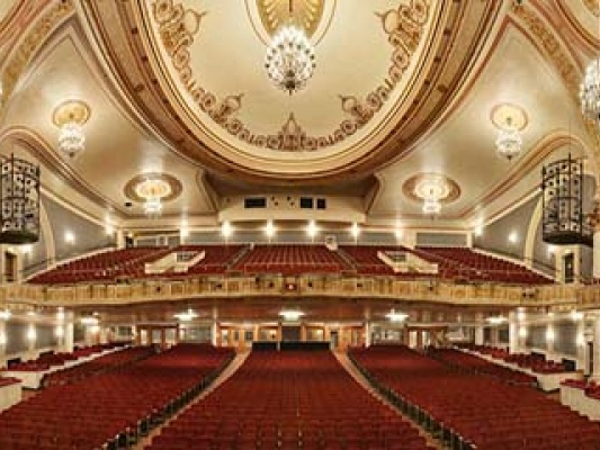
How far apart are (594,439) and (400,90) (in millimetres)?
14003

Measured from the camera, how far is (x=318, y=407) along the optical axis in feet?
37.1

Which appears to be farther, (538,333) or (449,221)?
(449,221)

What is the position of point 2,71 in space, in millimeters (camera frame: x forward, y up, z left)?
(14938, 3120, 6035)

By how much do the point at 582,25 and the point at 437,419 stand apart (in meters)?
8.49

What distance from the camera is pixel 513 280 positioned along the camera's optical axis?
2153cm

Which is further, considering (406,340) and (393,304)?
(406,340)

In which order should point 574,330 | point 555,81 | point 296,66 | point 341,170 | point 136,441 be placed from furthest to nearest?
point 341,170 > point 574,330 > point 555,81 > point 296,66 > point 136,441

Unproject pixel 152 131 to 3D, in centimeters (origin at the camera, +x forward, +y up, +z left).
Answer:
(2141, 273, 428)

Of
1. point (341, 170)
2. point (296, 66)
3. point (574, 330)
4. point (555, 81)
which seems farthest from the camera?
point (341, 170)

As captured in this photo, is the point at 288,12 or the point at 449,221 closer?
the point at 288,12

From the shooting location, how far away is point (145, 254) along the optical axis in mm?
26283

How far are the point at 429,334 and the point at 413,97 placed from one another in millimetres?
10784

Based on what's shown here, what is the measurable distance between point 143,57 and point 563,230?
35.4ft

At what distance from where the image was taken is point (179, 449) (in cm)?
796

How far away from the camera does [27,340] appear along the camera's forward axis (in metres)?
21.6

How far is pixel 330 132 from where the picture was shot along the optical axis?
24439mm

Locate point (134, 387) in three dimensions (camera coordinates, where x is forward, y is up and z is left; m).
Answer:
(13.89, -3.06, 3.12)

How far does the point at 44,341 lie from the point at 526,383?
14256 millimetres

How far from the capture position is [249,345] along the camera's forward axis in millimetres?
26679

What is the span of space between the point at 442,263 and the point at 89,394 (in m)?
14.4

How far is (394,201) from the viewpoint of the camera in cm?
2713

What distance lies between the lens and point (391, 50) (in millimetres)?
20413
